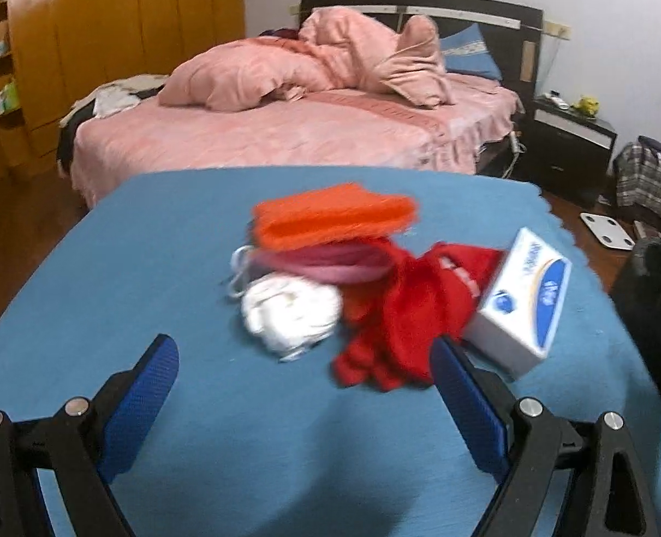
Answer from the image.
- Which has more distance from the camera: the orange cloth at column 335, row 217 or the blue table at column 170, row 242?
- The blue table
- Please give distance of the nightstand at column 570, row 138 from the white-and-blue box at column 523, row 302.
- Approx. 1739 millimetres
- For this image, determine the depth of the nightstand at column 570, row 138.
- Approx. 1321 millimetres
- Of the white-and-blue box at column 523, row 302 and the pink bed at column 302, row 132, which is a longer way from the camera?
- The pink bed
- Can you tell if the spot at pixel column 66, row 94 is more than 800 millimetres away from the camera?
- Yes
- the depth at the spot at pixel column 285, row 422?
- Approx. 170 millimetres
